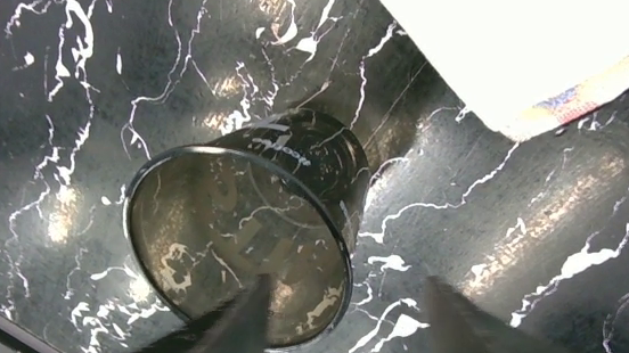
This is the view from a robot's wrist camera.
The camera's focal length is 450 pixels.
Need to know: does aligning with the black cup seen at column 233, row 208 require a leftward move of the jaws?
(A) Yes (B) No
A

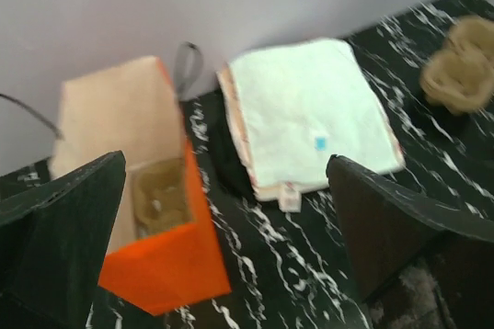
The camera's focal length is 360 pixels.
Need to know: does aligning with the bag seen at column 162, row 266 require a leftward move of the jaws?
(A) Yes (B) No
A

